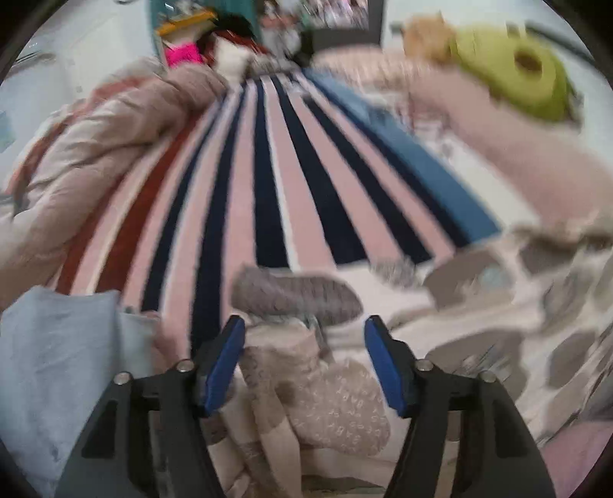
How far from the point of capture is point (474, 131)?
313 mm

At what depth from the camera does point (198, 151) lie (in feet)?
1.402

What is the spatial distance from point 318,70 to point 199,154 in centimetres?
85.9

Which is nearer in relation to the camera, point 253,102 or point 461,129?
point 461,129

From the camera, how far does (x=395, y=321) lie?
17.4 cm

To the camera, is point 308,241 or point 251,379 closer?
point 251,379

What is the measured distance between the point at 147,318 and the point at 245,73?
1838mm

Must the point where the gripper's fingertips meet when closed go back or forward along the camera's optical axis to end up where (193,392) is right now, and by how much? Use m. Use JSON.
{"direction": "back", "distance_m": 0.069}

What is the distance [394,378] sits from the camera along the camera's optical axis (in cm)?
6.9

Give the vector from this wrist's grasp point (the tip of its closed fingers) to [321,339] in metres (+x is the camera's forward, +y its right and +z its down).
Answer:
(0.036, 0.013, 0.025)

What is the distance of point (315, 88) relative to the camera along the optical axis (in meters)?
0.639

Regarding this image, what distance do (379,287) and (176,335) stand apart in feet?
0.619

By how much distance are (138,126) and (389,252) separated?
642 mm

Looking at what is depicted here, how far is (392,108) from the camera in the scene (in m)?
0.459

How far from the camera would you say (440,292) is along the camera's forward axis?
0.183 meters

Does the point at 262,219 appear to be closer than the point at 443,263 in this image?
No

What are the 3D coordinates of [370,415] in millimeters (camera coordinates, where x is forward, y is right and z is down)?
(120, 41, 98)

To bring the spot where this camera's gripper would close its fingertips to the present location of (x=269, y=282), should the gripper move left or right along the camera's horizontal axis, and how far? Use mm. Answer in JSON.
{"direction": "left", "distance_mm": 28}

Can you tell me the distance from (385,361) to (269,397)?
0.084 m

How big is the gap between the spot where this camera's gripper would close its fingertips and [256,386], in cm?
5.3

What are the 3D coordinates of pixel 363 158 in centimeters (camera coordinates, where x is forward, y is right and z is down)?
(33.1, 9.0, -15.4)

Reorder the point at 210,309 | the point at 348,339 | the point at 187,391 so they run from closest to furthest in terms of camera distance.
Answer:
1. the point at 187,391
2. the point at 348,339
3. the point at 210,309

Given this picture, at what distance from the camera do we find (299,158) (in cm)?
34.7

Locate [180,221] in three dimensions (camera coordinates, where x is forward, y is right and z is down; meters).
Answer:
(0.286, -0.168, -0.050)

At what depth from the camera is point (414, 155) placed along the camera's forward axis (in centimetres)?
32.8

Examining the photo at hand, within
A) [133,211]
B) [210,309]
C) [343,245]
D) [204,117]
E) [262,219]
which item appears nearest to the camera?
[210,309]

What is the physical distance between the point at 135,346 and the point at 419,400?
0.584 feet
